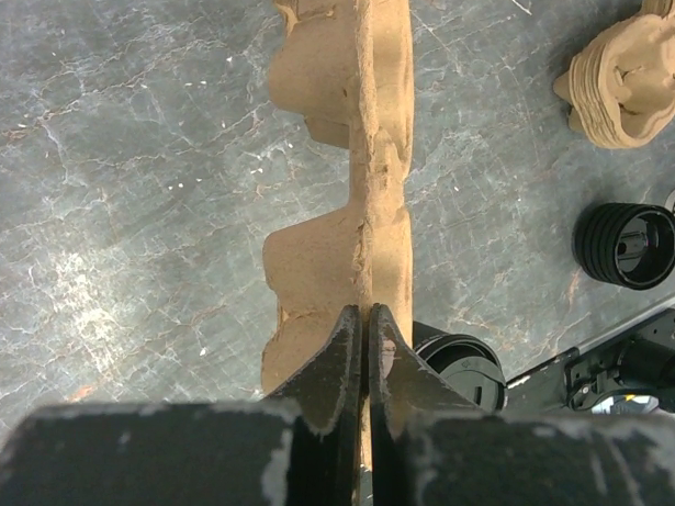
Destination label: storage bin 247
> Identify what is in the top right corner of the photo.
It is a stack of brown moulded pulp cup carriers.
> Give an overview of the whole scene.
A dark two-fingered gripper is over a brown moulded pulp piece seen edge-on, above a grey veined surface. More nested pulp pieces and some round black ribbed items are on the right. Part of a black device shows in the lower right.
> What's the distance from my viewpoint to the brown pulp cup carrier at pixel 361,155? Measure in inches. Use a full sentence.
The range from the camera to the brown pulp cup carrier at pixel 361,155 is 6.2 in.
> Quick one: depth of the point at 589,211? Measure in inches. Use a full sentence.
As far as I can tell, the point at 589,211 is 20.3 in from the camera.
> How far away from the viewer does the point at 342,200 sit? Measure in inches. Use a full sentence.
The distance from the camera to the point at 342,200 is 16.1 in.
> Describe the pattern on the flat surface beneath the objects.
Marbled, with pale, crack-like veins
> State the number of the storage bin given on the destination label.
The storage bin number is 247.
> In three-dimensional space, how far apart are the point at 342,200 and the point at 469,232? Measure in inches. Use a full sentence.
The point at 342,200 and the point at 469,232 are 5.4 in apart.
